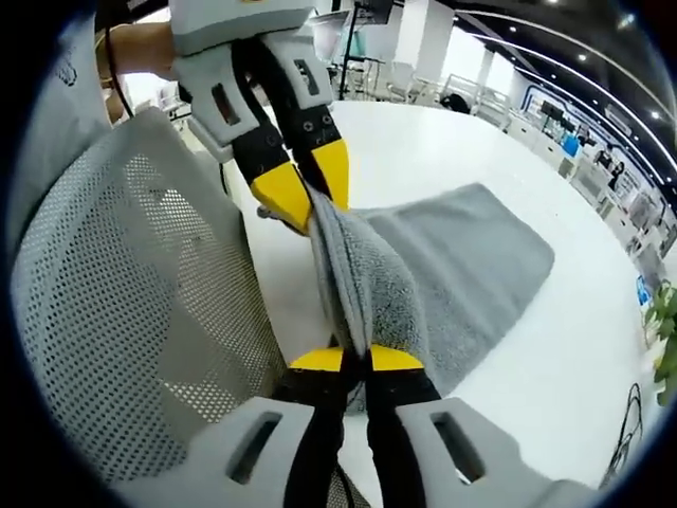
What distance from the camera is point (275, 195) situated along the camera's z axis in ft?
0.336

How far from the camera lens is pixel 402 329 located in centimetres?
11.9

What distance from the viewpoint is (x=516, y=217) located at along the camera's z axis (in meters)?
0.307

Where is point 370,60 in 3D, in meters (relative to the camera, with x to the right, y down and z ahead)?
(0.170, -1.553, 1.383)

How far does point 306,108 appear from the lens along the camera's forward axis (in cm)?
10.4

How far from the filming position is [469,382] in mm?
143

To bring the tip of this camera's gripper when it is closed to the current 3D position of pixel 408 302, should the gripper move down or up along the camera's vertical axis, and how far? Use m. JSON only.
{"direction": "up", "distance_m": 0.025}

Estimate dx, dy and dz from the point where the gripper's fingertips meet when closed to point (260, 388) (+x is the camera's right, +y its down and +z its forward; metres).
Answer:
(-0.076, 0.047, 0.003)

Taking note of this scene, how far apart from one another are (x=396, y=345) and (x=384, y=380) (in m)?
0.043

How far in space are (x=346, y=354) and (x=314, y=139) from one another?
113 mm

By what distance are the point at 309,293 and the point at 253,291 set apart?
0.165ft

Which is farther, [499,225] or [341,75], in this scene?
[341,75]

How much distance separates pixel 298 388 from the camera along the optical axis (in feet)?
0.225

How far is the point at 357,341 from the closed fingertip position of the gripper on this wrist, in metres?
0.025

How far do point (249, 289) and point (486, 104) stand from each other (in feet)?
10.669

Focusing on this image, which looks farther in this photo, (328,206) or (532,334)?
(532,334)

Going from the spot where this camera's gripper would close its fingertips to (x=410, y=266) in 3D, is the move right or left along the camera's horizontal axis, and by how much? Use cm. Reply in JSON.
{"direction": "right", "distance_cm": 4.7}

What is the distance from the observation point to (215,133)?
8.2 cm

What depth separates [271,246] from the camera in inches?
8.48

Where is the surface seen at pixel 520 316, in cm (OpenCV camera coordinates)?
(18.7, 7.5, 18.6)

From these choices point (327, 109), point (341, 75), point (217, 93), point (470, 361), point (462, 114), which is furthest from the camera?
point (341, 75)

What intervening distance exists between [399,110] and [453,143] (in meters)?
0.269

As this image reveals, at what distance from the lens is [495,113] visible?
2044 millimetres

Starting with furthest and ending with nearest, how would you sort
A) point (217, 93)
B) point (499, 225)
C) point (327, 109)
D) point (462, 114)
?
point (462, 114) > point (499, 225) > point (327, 109) > point (217, 93)

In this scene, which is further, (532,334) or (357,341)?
(532,334)

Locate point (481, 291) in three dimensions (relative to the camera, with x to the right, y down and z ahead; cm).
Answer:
(13.7, 4.5, 20.3)

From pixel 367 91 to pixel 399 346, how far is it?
3.382 m
